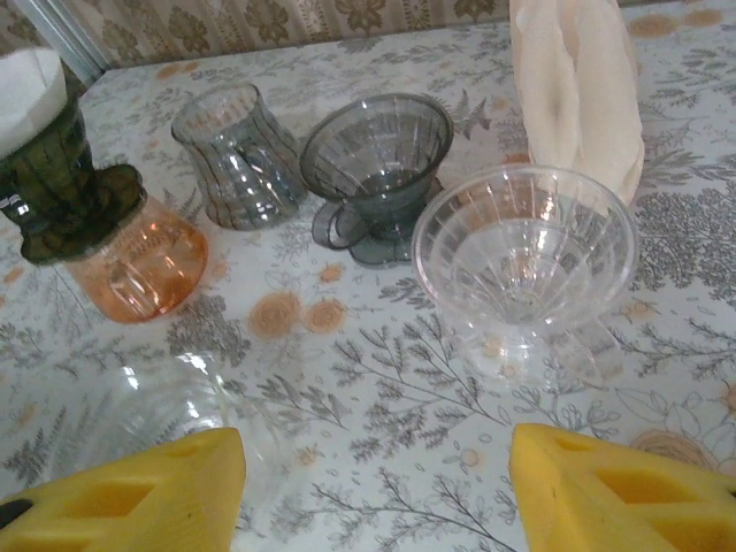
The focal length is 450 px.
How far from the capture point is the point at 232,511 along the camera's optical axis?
0.088 meters

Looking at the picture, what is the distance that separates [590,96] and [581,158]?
0.121 feet

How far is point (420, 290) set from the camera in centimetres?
31.9

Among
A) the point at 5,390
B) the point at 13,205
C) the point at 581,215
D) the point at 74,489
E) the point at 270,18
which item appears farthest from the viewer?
the point at 270,18

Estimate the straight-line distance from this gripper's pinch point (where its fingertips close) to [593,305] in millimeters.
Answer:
143

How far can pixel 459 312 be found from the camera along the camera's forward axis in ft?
0.716

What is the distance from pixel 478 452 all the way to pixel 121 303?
27.7 cm

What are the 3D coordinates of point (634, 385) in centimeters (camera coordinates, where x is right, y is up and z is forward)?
(14.5, -6.1, 24.5)

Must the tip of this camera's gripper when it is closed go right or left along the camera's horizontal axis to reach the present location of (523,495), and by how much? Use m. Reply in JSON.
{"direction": "right", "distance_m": 0.029}

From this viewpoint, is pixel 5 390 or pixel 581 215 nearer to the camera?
pixel 581 215

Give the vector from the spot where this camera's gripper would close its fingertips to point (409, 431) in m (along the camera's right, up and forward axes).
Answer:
(0.021, -0.056, 0.170)

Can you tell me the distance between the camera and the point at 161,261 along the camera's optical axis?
35.1 centimetres

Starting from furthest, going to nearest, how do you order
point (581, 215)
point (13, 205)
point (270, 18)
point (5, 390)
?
point (270, 18) → point (5, 390) → point (13, 205) → point (581, 215)

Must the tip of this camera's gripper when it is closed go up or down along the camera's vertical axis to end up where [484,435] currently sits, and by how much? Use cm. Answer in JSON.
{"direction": "down", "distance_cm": 5.4}

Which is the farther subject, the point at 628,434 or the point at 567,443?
the point at 628,434

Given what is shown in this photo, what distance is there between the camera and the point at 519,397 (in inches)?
10.14

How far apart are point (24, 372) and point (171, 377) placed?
0.152m

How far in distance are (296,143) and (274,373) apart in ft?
0.640

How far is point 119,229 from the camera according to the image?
0.305 metres

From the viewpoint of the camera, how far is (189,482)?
2.69 inches

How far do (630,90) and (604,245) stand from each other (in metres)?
0.116

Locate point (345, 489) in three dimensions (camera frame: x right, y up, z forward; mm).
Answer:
(-15, -121, 254)

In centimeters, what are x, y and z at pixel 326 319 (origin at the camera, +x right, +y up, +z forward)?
(-3.3, -3.1, 32.5)

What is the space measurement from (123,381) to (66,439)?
5.4cm

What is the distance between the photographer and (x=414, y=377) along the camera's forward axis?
28.1 cm

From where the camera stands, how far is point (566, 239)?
24.1 cm

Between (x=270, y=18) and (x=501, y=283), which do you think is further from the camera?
(x=270, y=18)
